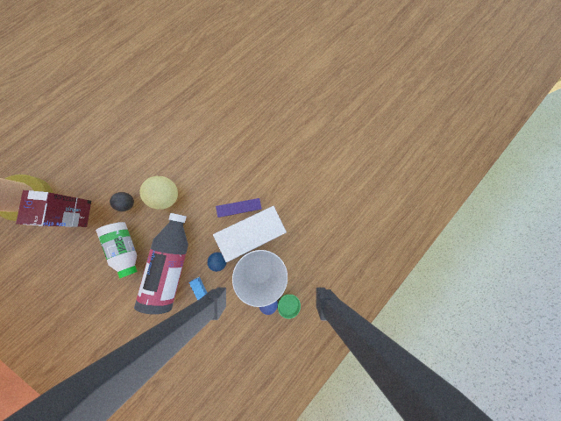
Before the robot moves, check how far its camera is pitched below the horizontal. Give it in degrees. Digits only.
80
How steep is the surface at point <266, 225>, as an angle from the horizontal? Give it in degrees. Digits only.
0
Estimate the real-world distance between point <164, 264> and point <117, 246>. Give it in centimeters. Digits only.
9.8
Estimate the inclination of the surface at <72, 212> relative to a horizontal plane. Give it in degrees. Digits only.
90
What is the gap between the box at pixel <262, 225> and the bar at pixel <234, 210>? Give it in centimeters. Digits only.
0.9
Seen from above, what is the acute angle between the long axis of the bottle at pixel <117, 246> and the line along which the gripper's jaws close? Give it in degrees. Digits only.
68
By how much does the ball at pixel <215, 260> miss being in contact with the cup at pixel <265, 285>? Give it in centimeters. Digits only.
3.0
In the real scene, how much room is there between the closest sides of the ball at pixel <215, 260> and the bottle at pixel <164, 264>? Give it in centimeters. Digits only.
4.3
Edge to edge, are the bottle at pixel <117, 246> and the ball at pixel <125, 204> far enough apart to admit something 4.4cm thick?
no
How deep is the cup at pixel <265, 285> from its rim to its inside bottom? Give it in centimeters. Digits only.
9.5
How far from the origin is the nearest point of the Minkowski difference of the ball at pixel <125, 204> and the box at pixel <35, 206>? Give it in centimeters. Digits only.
4.8
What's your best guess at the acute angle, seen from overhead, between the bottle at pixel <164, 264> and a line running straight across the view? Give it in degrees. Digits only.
78
